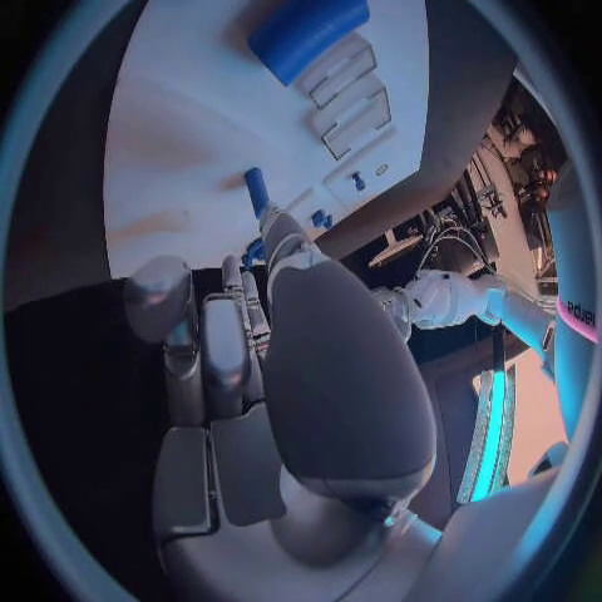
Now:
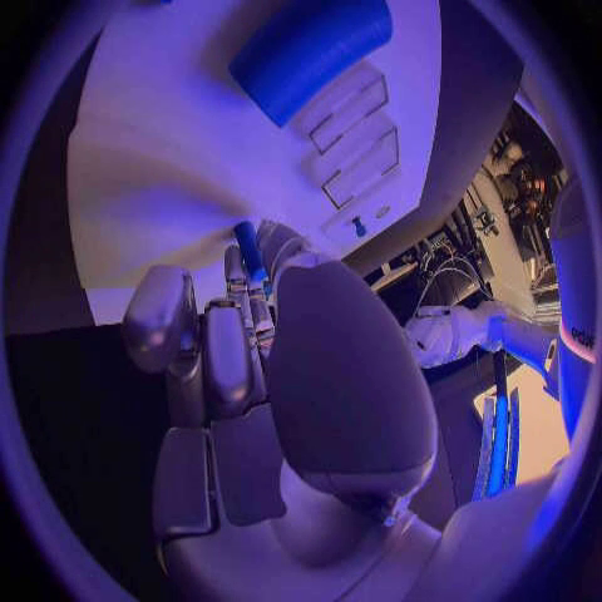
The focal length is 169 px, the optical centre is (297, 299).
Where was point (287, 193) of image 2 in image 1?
[292, 145]
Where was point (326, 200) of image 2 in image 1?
[326, 151]
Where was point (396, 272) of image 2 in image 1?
[401, 244]
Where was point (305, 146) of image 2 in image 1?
[306, 102]
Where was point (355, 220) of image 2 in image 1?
[355, 175]
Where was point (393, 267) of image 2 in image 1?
[398, 238]
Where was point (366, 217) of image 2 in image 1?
[366, 173]
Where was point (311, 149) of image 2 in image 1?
[312, 105]
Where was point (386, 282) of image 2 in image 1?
[391, 253]
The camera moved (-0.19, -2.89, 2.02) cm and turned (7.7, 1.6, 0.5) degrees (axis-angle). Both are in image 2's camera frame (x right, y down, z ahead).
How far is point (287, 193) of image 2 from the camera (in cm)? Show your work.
Match in image 1: (292, 145)
Lens distortion: too large to triangulate
Depth ≈ 13.5 cm
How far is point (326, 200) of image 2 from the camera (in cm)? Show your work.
Match in image 1: (326, 151)
Lens distortion: too large to triangulate
Depth ≈ 16.0 cm
